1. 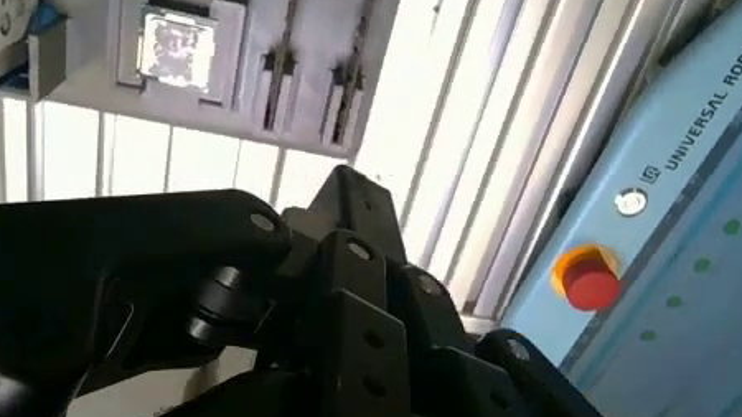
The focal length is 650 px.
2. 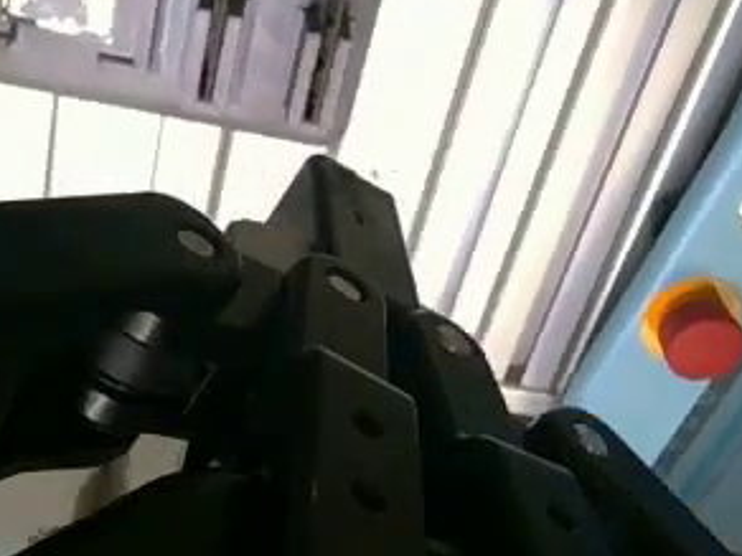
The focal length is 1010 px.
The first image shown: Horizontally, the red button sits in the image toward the right.
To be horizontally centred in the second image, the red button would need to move left.
